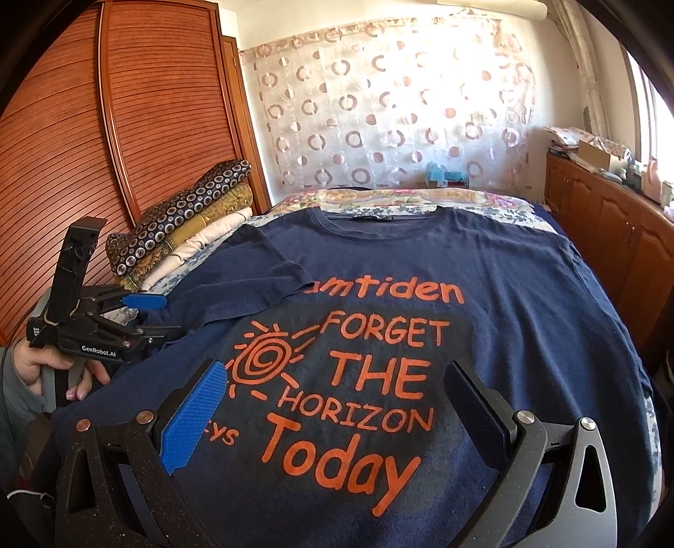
- Find the distance between the spot at pixel x=451, y=193 and the camera. Measure in centimeters. Roughly is fine.
= 116
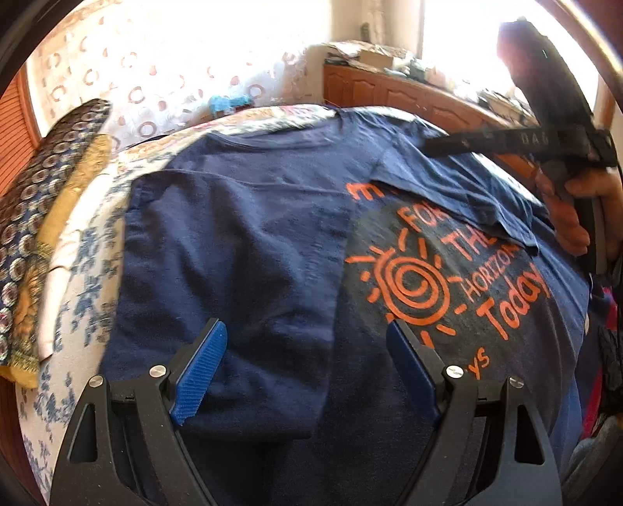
- Find the distance between the spot at pixel x=452, y=362 and the camera. Measure in centimeters. Roughly is fine.
= 10
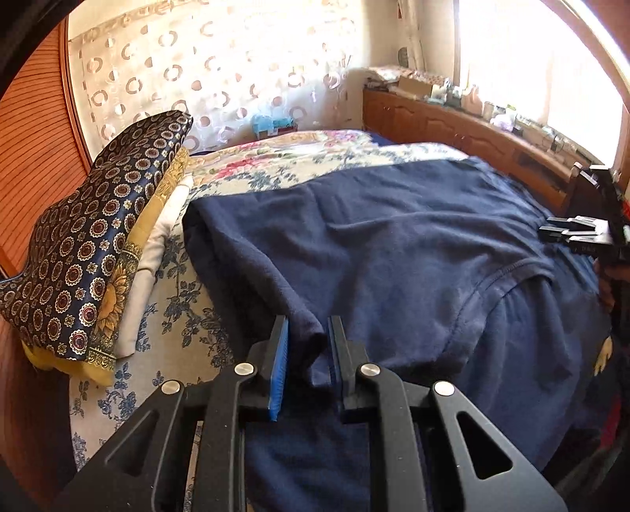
- Find the distance between the spot at pixel x=285, y=246 and the camera. Measure in centimeters. Roughly is fine.
= 19
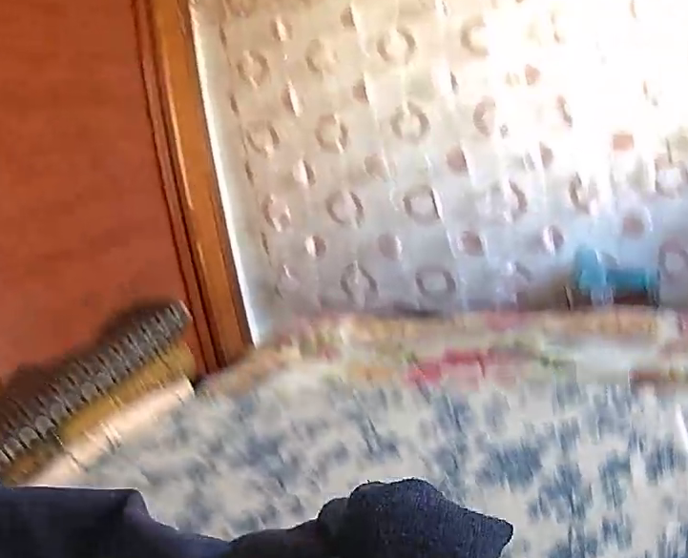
- Find the distance between the spot at pixel x=552, y=280 and the camera. Measure in centimeters. Roughly is fine.
= 209
